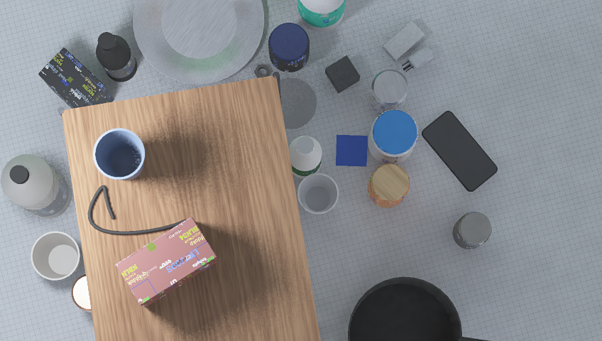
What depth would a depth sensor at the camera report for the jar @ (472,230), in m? 2.82 meters
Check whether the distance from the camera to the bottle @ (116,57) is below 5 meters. Yes
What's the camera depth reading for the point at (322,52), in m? 2.97 meters
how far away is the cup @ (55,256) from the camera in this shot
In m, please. 2.92 meters
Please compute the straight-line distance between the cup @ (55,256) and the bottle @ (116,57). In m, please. 0.40 meters
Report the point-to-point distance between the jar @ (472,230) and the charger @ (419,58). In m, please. 0.34 meters
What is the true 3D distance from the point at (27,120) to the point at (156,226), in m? 0.75 meters
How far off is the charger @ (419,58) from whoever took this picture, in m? 2.94 meters
